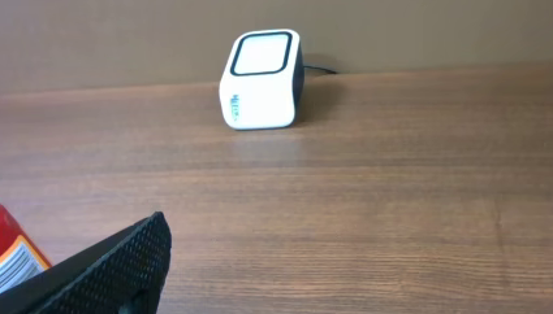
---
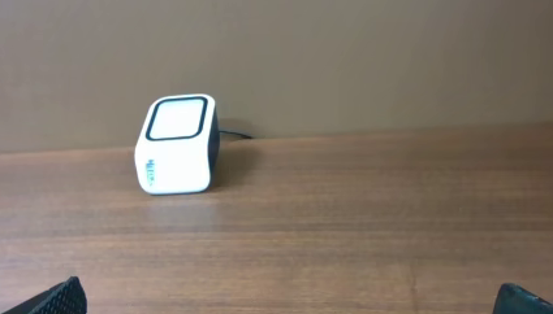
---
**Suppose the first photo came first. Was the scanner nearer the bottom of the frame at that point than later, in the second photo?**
no

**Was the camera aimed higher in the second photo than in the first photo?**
yes

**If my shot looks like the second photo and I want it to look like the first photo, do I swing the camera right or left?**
left

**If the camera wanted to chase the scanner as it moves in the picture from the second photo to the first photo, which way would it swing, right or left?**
right

